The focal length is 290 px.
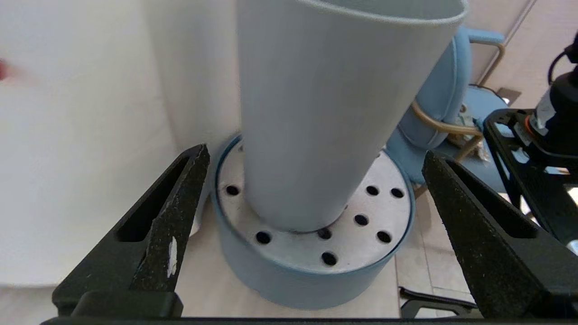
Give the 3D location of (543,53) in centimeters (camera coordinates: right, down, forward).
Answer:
(96.9, -43.0, 111.5)

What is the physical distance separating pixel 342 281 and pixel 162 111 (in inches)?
4.50

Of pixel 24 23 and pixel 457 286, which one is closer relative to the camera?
pixel 24 23

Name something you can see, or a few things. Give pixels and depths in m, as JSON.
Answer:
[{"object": "cup", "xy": [333, 104], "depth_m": 0.089}, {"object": "drip tray", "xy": [311, 276], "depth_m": 0.141}]

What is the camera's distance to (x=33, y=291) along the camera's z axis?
16.8 cm

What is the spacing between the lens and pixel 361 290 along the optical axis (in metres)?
0.173

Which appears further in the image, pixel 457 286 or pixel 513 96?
pixel 513 96

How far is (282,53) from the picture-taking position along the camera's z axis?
81mm

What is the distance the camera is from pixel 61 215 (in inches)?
4.71

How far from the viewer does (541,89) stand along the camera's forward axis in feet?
3.990

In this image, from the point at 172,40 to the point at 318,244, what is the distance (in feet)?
0.363

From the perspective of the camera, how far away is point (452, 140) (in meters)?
0.748

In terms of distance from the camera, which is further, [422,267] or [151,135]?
[422,267]

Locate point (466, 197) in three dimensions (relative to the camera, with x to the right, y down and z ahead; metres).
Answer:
(0.055, 0.009, 0.091)

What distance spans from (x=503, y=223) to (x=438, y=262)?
3.636ft

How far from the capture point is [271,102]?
0.315ft

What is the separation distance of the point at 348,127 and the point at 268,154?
0.034 metres

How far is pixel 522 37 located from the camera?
107.9 cm
